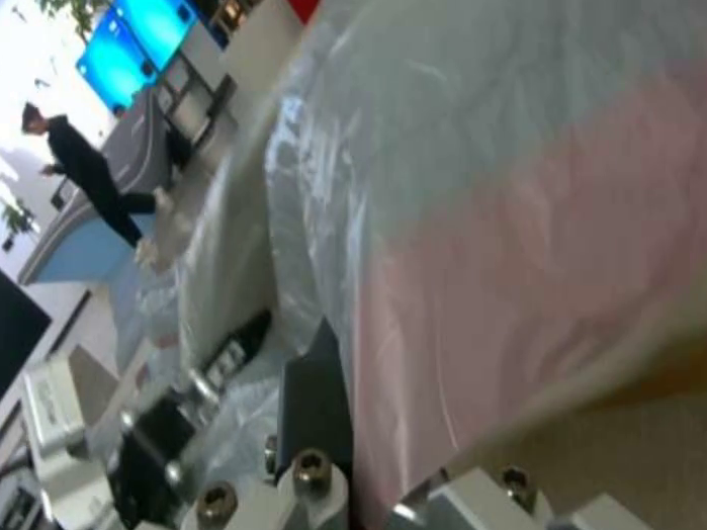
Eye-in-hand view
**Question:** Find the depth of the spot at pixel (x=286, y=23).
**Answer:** 113.7 cm.

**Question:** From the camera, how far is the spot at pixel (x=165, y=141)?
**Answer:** 561.0 cm.

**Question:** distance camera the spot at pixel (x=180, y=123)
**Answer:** 570.1 cm.

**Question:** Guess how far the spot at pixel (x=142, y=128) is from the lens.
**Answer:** 547.7 cm.

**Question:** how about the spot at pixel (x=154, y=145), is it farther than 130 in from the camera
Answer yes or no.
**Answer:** Yes.

